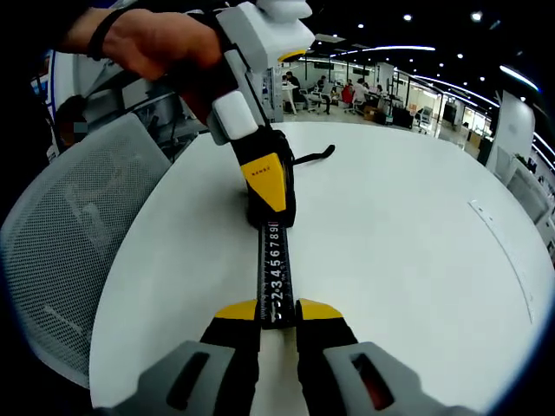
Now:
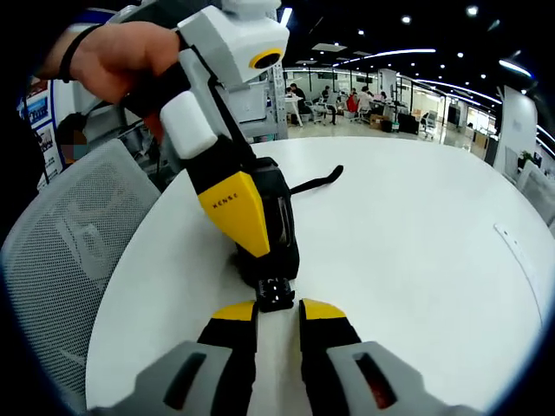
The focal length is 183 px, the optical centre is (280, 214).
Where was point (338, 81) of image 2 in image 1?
[334, 71]
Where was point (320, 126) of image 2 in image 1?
[314, 114]
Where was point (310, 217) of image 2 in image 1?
[307, 183]
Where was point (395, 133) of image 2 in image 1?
[389, 125]
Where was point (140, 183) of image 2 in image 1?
[151, 156]
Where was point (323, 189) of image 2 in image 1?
[317, 164]
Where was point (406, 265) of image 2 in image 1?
[385, 221]
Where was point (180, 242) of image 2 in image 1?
[196, 201]
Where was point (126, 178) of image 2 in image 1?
[138, 151]
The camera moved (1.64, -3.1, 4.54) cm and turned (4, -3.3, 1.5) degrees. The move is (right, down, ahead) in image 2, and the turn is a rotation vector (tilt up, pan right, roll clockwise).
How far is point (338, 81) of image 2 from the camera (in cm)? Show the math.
In image 1: (334, 71)
Lens distortion: too large to triangulate
Depth by eye ≈ 454.1 cm
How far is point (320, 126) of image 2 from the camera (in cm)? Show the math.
In image 1: (314, 114)
Lens distortion: too large to triangulate
Depth by eye ≈ 397.9 cm
